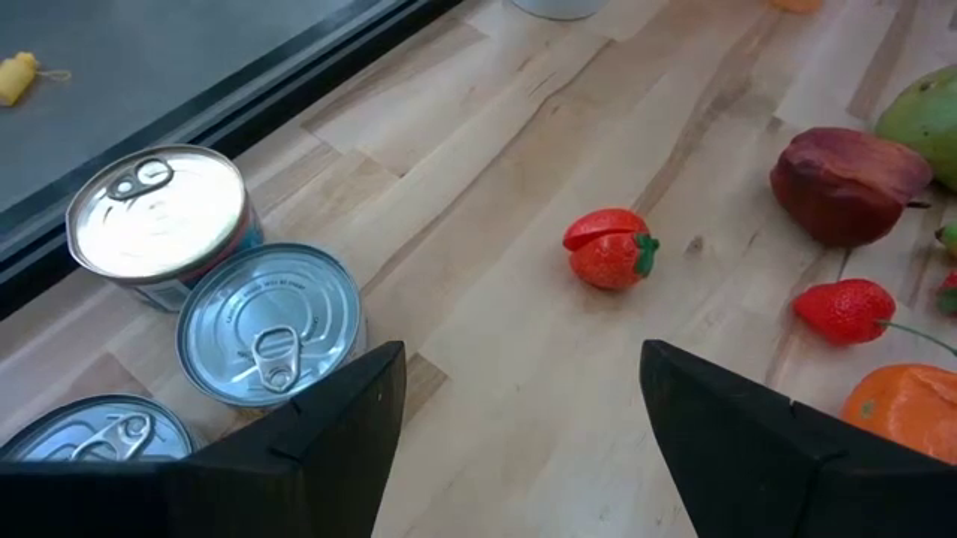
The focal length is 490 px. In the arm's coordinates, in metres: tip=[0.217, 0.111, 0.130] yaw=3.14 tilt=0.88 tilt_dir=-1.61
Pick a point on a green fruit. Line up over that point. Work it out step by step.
Green fruit: pixel (926, 111)
Spot straight below the gripper: (490, 465)
Offset right in the picture ≈ 0.290 m
Offset up in the picture ≈ 0.216 m
Picture right, in the arm's axes = (cos(yaw), sin(yaw)) = (cos(3.14), sin(3.14)) = (-1.000, 0.002)
Picture up, in the arm's axes = (-sin(yaw), cos(yaw)) = (-0.002, -1.000)
Move = offset right · picture right + offset up · picture up = 0.290 · (-1.000, 0.002) + 0.216 · (-0.002, -1.000) = (-0.290, -0.215) m
New position = tip + move = (0.217, 0.111) + (-0.290, -0.215) = (-0.073, -0.104) m
Length of the move = √((-0.290)² + (-0.215)²) = 0.361 m
Lined up already (within 0.02 m)? 0.361 ≥ 0.02, so no
